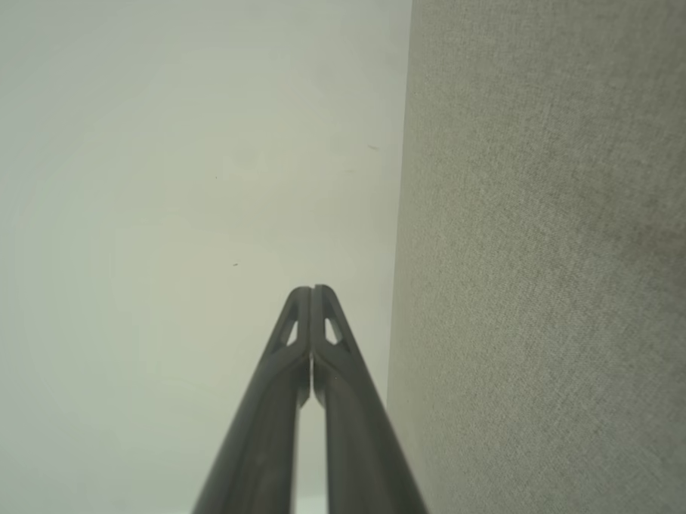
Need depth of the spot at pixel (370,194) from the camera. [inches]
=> Around 21.1 inches
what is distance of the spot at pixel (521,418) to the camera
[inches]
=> Around 8.3 inches
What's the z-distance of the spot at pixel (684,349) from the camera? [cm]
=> Around 11.9 centimeters
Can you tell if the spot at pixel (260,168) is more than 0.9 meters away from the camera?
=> No
